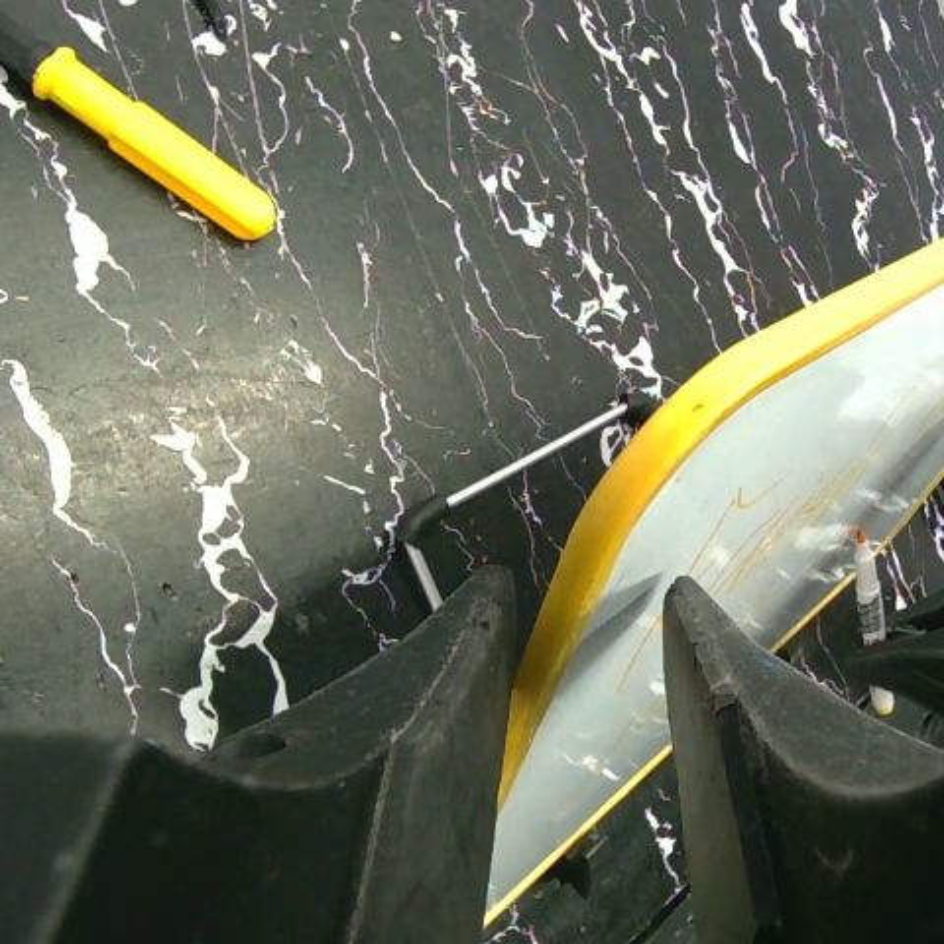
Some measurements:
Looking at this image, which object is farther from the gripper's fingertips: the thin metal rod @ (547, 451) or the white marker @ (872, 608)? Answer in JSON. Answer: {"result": "white marker"}
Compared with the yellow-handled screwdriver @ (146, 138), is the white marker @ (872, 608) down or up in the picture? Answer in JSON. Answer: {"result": "down"}
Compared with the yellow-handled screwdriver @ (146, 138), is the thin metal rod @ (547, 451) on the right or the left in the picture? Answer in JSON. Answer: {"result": "right"}
